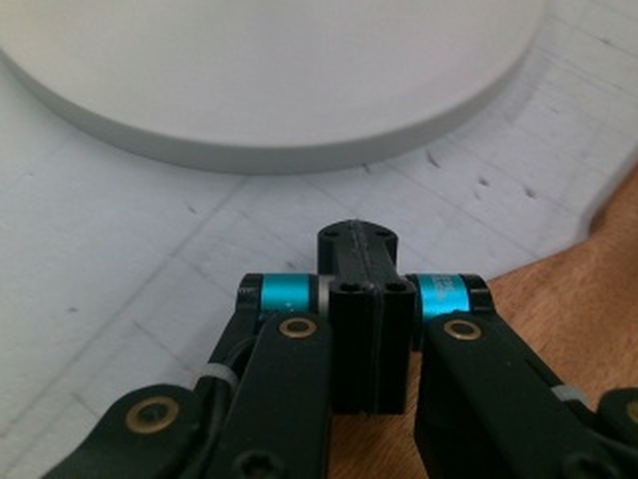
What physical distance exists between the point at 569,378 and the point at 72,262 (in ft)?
0.40

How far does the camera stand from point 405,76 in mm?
131

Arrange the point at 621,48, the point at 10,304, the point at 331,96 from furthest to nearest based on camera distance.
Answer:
the point at 621,48
the point at 331,96
the point at 10,304

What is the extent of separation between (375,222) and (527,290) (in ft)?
0.14

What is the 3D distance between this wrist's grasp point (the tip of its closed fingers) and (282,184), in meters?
0.03

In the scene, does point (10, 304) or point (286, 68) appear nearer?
point (10, 304)

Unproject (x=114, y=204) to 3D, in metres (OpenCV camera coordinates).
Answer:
(-0.056, -0.010, 0.118)

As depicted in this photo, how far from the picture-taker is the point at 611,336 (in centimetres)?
10.3

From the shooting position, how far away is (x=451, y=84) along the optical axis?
0.429ft

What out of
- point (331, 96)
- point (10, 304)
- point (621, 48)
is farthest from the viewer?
point (621, 48)

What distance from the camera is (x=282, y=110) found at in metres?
0.12

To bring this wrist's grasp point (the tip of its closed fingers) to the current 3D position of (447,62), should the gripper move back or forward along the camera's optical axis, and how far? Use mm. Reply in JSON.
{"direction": "forward", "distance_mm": 21}

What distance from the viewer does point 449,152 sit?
0.439ft

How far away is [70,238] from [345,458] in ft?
0.29

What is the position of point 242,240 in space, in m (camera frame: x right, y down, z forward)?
(-0.021, 0.000, 0.116)

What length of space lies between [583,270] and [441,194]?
0.04m

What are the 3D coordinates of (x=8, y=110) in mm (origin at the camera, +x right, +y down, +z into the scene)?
(-94, -39, 129)

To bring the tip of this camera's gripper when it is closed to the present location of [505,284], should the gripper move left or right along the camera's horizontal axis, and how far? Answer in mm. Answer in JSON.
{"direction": "right", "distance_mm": 41}

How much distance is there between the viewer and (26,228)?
113 mm

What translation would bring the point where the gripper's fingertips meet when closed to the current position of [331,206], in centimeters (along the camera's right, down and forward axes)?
(-0.4, -1.7, 0.9)

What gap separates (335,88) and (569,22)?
105 millimetres

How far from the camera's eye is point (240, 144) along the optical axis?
0.381ft

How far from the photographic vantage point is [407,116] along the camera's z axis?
0.407ft

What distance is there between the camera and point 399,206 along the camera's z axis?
12.4 centimetres

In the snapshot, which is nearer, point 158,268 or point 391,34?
point 158,268

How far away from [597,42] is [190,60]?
0.15 m

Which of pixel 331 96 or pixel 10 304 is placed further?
pixel 331 96
